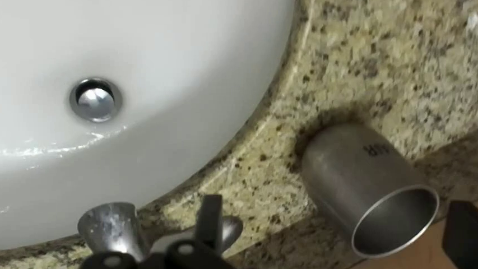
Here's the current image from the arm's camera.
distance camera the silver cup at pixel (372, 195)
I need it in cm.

31

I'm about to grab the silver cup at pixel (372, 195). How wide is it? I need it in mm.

78

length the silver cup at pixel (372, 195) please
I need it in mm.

123

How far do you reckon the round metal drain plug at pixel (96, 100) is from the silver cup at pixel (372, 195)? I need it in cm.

31

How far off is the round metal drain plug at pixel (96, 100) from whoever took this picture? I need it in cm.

45

